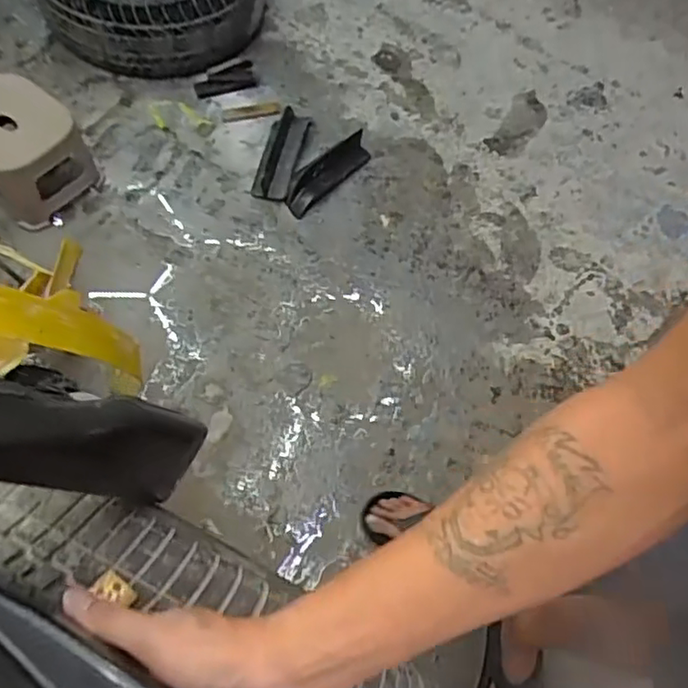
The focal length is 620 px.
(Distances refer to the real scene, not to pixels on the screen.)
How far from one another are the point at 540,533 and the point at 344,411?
3.394ft

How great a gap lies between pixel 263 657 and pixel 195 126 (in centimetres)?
169.4

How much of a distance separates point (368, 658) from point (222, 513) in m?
0.943

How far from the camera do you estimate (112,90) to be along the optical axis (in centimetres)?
184.7

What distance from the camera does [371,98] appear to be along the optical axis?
1815 mm

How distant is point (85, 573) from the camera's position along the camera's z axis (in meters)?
0.507

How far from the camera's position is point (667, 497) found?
0.306 m

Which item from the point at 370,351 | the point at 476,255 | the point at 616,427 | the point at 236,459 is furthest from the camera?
the point at 476,255

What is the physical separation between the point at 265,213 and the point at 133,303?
1.378 feet

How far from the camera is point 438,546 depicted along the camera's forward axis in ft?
1.085

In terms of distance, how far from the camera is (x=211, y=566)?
0.528 m

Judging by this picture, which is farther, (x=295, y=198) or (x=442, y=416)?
(x=295, y=198)

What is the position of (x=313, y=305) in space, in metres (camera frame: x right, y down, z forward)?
(-0.071, -0.090, 1.447)

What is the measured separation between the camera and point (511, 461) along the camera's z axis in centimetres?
33.3

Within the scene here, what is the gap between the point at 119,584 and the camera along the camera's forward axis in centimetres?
49.1

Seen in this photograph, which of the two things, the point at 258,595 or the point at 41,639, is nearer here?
the point at 41,639

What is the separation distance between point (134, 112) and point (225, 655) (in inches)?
68.29

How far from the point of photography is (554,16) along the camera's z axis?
186.2 cm

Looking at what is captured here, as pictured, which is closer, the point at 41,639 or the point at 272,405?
the point at 41,639

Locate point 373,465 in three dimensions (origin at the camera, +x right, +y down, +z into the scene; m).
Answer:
(0.061, 0.254, 1.304)

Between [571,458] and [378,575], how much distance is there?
11.8cm

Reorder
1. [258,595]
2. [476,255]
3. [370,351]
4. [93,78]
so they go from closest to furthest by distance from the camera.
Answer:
[258,595] < [370,351] < [476,255] < [93,78]

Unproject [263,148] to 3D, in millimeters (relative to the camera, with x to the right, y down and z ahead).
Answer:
(-218, -534, 1702)
